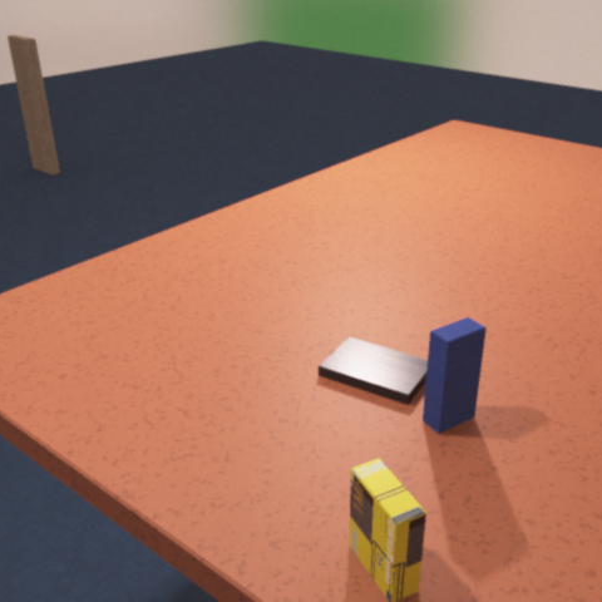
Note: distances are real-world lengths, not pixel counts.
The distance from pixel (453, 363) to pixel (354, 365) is 11.5cm.
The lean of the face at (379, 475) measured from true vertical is 90 degrees.
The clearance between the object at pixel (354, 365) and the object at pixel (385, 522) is 14.1cm.
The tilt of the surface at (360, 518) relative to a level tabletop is 90 degrees.
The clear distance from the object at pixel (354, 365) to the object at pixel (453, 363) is 2.2cm.
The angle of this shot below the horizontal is 29 degrees.
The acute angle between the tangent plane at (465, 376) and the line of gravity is 0 degrees.
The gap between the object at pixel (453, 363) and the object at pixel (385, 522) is 11.4cm.
